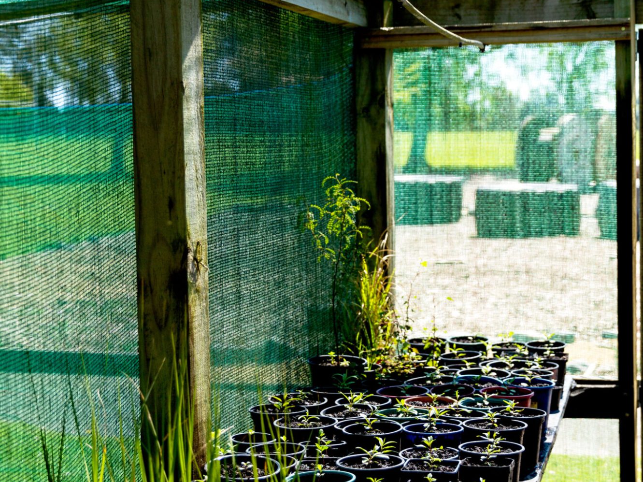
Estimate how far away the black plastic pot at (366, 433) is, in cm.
286.9
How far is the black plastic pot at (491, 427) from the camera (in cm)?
291.2
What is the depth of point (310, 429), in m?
2.861
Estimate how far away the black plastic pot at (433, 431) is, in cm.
286.5
